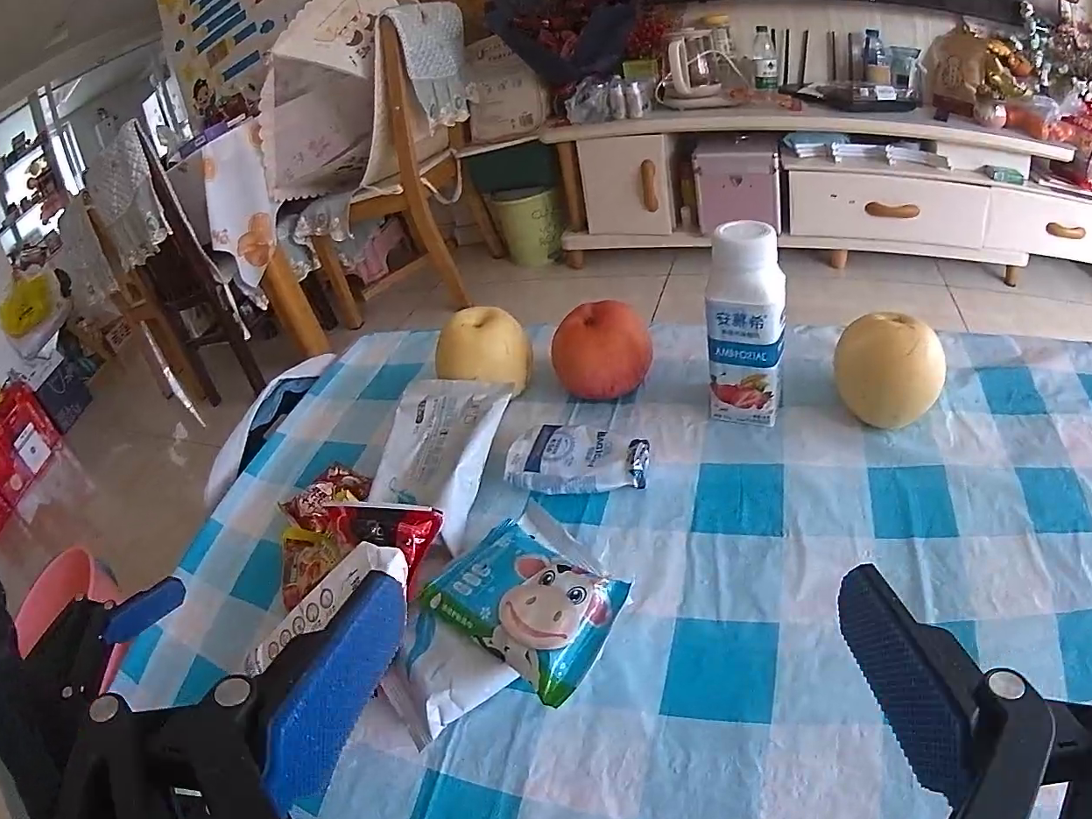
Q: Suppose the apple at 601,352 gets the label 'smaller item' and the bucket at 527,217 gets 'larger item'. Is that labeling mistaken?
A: no
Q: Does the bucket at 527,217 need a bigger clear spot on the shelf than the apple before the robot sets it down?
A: yes
